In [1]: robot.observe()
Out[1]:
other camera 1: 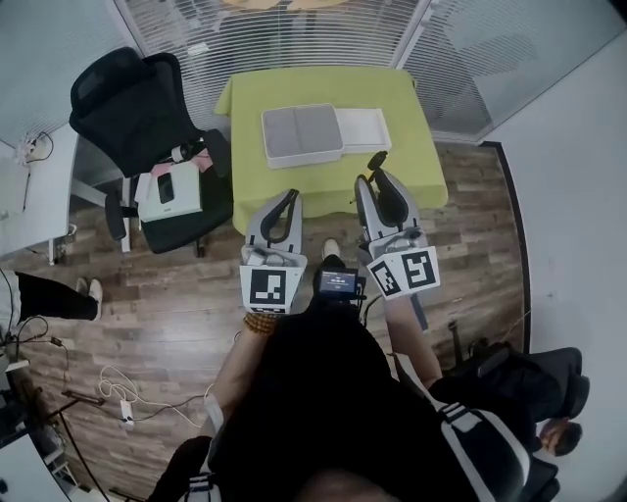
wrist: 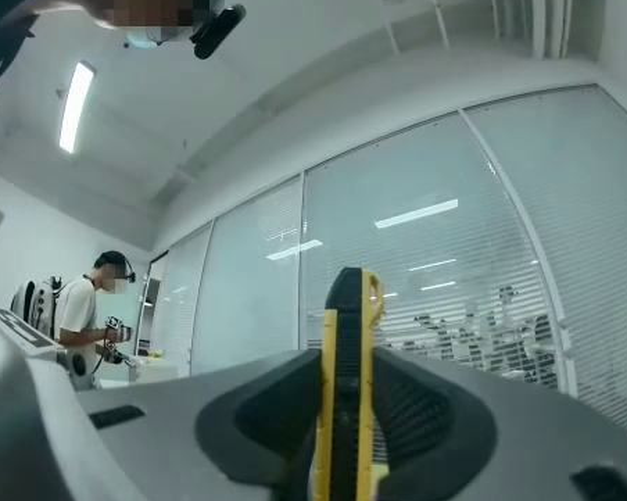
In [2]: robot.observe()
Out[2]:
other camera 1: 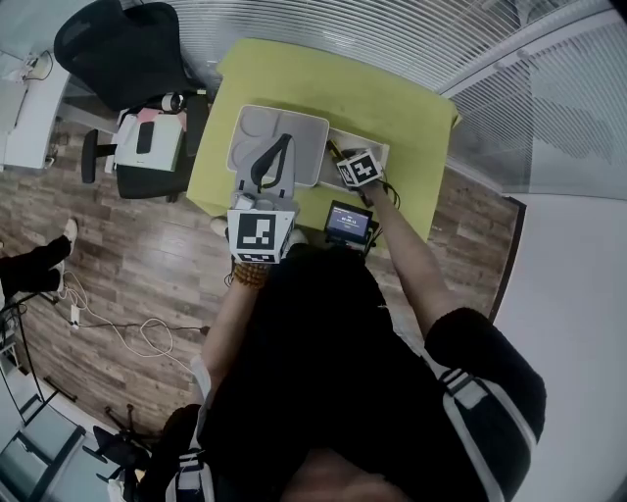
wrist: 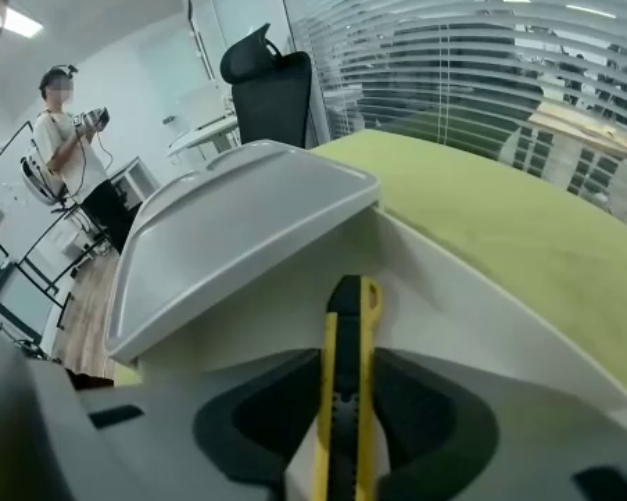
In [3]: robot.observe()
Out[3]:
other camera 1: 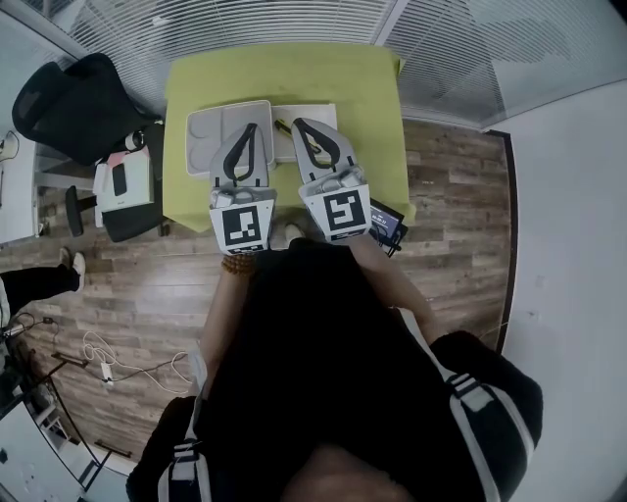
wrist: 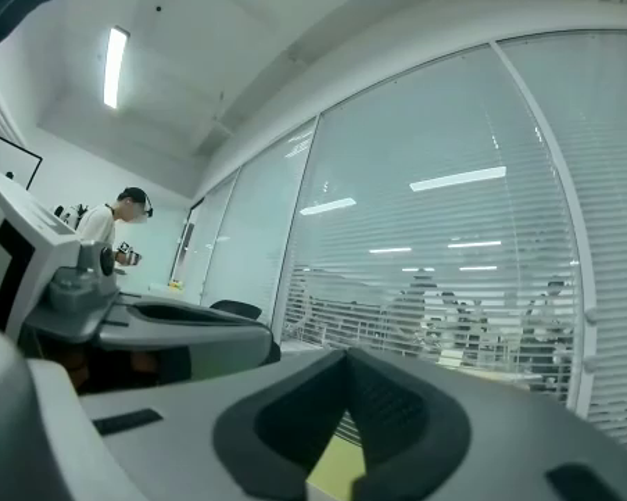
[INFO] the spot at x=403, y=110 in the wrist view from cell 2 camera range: 392 mm
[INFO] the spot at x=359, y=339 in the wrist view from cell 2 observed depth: 104 mm
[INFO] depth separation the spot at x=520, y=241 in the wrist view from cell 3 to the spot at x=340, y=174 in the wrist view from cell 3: 550 mm
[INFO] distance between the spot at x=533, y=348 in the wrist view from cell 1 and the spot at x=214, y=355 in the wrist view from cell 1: 1689 mm
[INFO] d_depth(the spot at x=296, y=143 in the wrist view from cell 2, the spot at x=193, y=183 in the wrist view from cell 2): 453 mm
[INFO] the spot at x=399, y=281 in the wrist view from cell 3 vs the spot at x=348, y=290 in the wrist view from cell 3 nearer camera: The spot at x=399, y=281 in the wrist view from cell 3
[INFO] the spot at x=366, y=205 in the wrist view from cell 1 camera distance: 1027 mm
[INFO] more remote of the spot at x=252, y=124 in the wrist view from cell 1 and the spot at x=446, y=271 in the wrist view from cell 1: The spot at x=252, y=124 in the wrist view from cell 1
